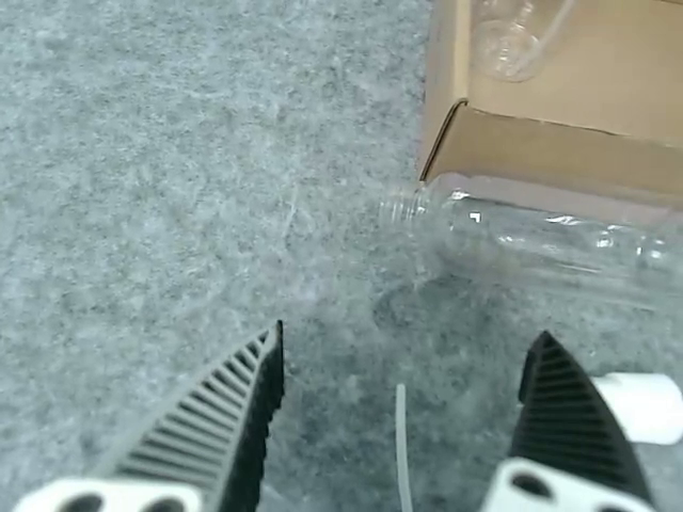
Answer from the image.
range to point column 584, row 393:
9.9 cm.
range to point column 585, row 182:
18.7 cm.
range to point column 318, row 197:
22.6 cm.
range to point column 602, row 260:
18.5 cm.
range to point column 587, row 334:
19.6 cm.
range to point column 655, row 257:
17.5 cm.
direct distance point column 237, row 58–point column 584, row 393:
24.8 cm.
